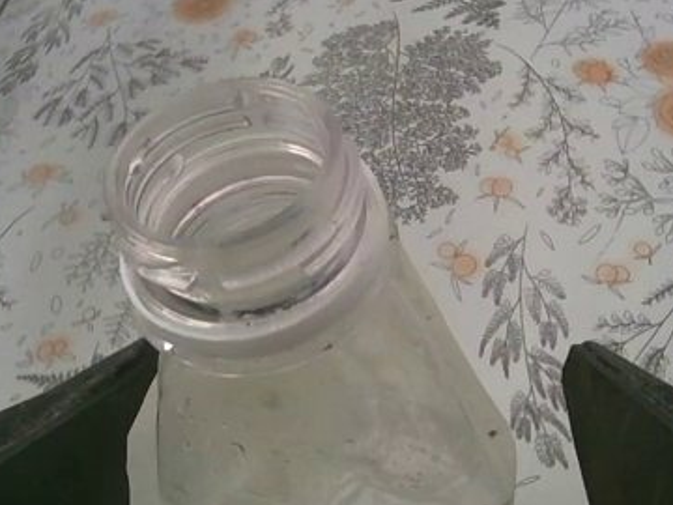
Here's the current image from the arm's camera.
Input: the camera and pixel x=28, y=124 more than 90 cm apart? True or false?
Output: False
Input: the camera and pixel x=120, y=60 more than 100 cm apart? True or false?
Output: False
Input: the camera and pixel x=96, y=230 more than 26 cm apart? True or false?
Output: True
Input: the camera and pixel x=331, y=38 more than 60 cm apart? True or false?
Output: False
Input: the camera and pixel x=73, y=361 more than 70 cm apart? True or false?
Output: False
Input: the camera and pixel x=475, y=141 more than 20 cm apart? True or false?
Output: True
